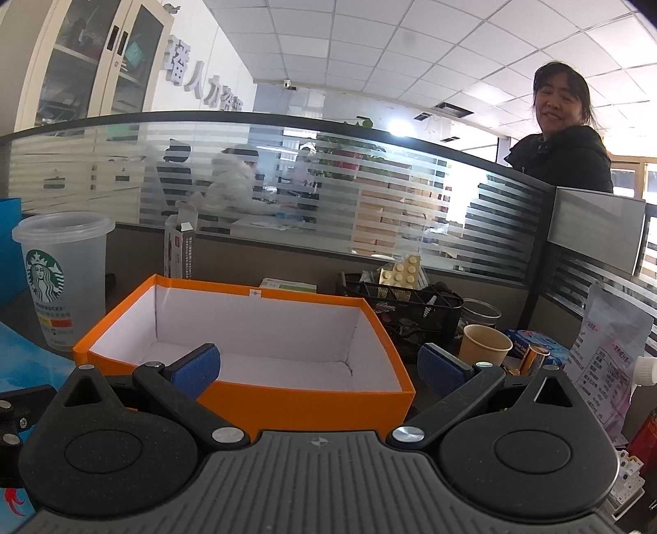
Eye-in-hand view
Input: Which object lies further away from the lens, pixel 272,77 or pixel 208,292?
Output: pixel 272,77
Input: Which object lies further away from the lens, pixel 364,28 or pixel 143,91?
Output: pixel 364,28
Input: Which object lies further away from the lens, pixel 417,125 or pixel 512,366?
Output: pixel 417,125
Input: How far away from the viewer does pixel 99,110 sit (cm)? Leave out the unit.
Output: 83.6
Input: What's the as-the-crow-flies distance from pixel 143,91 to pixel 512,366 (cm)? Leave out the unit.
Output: 168.7
